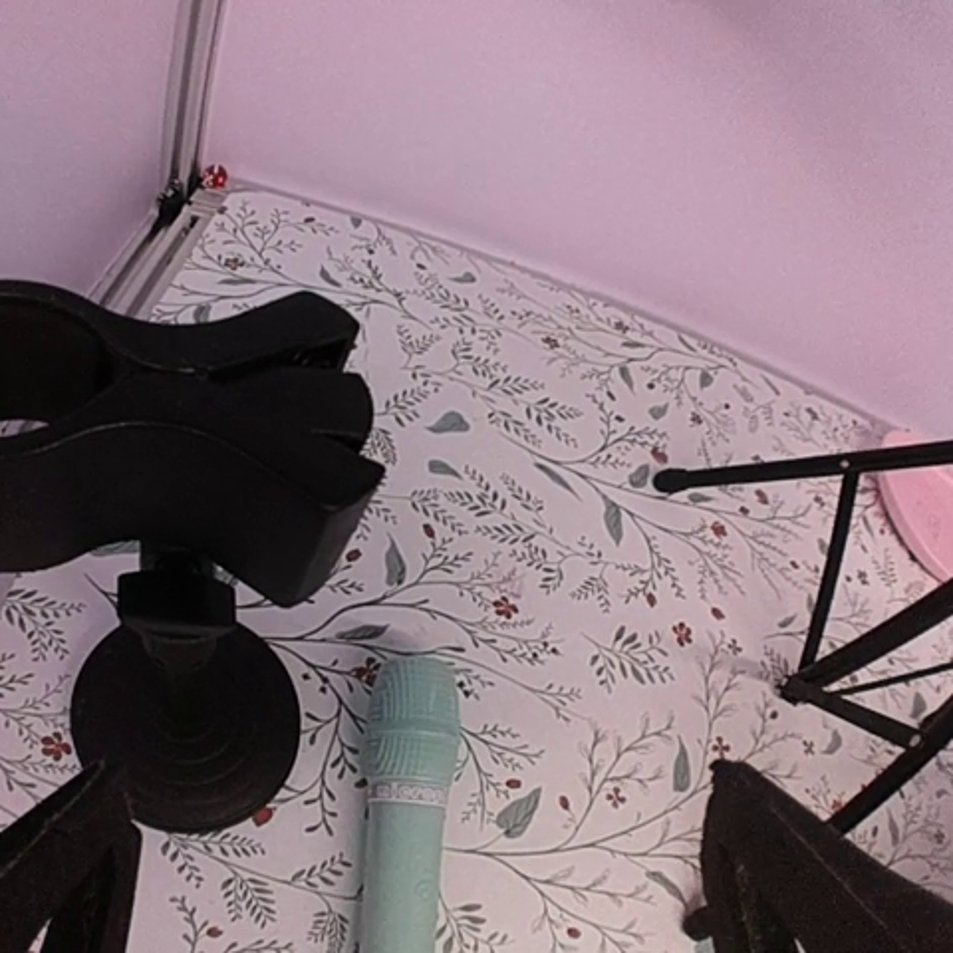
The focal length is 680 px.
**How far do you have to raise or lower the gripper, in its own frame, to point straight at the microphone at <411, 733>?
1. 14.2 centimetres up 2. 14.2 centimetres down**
2

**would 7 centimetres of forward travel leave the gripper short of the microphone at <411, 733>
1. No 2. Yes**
2

